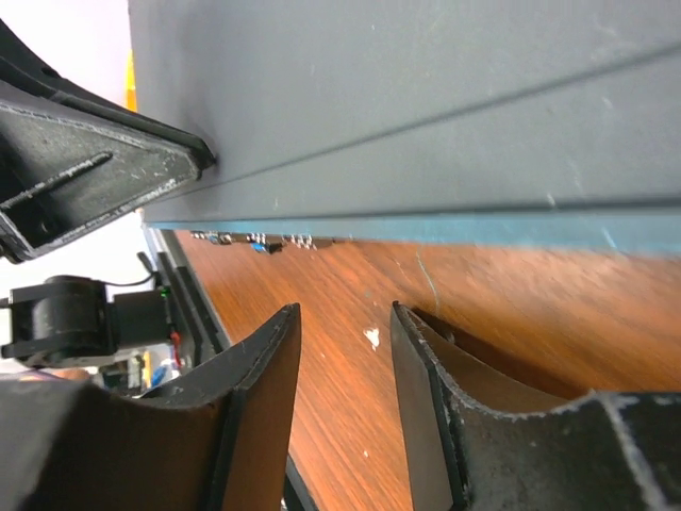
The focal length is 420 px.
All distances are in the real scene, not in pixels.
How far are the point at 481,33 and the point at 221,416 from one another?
68 mm

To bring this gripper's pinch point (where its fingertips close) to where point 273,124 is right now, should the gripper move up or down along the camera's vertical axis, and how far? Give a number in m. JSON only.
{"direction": "up", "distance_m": 0.061}

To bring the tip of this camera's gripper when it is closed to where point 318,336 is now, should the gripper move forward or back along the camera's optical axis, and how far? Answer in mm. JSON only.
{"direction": "forward", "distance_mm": 60}

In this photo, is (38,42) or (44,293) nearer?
(44,293)

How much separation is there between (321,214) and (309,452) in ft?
0.552

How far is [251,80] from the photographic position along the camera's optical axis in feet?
0.464

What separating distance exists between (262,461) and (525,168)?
0.072m

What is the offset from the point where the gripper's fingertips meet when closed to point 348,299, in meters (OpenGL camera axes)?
(0.001, 0.002, -0.033)

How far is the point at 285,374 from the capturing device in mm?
111

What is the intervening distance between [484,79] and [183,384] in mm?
73

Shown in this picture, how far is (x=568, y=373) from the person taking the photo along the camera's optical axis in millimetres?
101

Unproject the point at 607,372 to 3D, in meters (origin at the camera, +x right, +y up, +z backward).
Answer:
(0.058, -0.025, -0.093)

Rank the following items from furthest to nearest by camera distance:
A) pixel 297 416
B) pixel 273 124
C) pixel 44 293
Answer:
pixel 44 293, pixel 297 416, pixel 273 124

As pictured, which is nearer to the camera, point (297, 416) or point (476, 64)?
point (476, 64)

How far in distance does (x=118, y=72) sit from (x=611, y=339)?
0.690m

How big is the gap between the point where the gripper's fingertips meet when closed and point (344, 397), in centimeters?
6.2

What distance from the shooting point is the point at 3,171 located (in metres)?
0.167

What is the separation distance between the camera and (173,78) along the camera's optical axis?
0.782 feet

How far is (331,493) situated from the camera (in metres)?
0.212

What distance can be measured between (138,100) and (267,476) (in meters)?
0.360

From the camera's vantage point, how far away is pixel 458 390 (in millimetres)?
74

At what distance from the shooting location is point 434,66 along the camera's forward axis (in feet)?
0.234

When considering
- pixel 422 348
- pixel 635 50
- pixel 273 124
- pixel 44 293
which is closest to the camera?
pixel 635 50

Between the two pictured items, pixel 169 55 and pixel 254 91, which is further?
pixel 169 55

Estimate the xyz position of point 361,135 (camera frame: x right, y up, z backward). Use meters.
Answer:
(0.003, 0.028, -0.092)

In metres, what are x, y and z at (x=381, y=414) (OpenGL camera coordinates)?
(0.013, -0.062, -0.169)

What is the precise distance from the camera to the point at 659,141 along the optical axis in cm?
4.5
